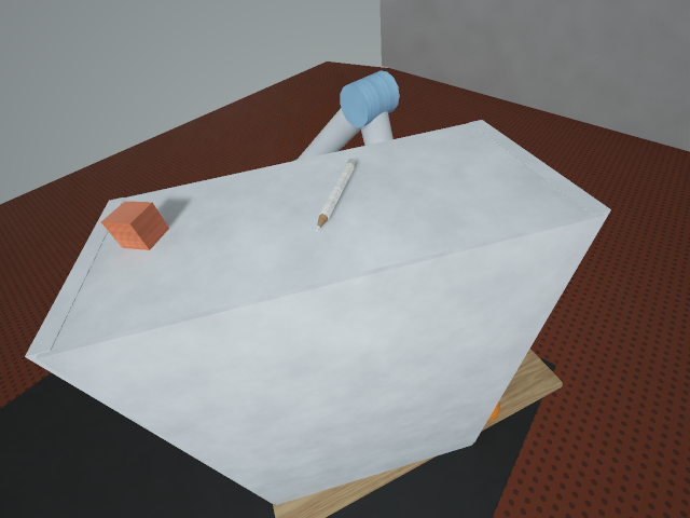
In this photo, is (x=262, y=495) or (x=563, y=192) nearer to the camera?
(x=563, y=192)

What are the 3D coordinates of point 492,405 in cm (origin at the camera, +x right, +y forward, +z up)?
(22.1, 48.1, -21.9)

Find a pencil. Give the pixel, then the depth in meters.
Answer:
(335, 193), 0.273 meters

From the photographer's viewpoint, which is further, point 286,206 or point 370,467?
point 370,467

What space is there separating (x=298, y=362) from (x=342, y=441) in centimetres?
23.6

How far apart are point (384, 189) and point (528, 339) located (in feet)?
0.757

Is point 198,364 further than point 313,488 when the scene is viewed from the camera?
No

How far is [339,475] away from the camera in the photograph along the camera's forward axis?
556mm

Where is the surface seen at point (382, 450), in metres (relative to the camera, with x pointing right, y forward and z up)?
(0.059, 0.512, -0.306)

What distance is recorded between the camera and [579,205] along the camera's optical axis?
24.1cm

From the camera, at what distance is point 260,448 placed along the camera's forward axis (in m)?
0.385

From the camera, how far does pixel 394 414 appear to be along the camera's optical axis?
1.353 ft

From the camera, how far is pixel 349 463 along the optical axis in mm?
520

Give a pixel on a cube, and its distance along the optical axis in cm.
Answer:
(136, 225), 24.7 cm

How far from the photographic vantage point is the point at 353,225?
10.03 inches

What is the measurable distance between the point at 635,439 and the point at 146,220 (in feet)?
6.149

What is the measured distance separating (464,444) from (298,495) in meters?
0.325

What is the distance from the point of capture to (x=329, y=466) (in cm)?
50.6

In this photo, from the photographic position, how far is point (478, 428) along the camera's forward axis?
0.557m
